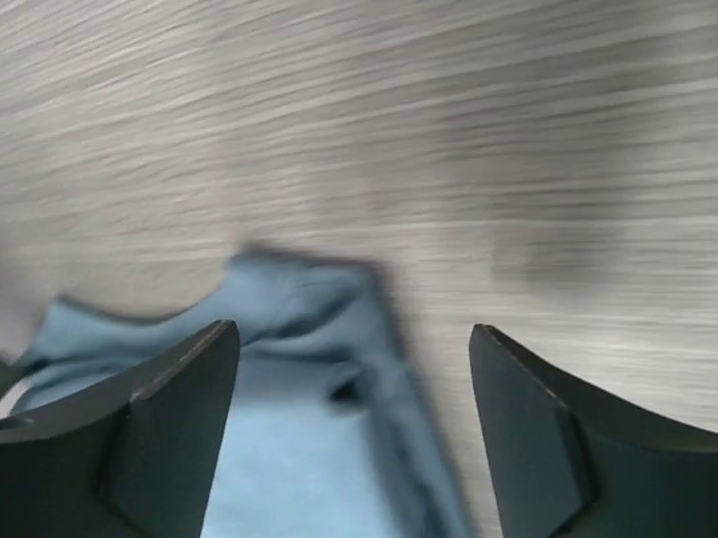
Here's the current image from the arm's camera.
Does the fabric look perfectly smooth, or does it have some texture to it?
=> It has folds and wrinkles
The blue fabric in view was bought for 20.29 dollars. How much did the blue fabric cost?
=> 20.29 dollars
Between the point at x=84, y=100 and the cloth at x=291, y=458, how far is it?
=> ~6.9 inches.
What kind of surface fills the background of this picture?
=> It is a greyish-brown surface with a streaky, wood-like look.
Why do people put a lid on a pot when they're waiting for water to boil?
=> A lid traps heat and steam, so the water boils sooner.
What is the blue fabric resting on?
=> A wood-look surface
